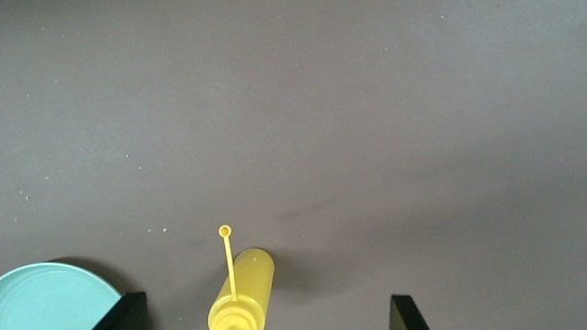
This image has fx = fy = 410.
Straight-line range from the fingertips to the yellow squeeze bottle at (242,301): 194 mm.
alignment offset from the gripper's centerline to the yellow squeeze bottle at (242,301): Left 36 mm, then down 84 mm.
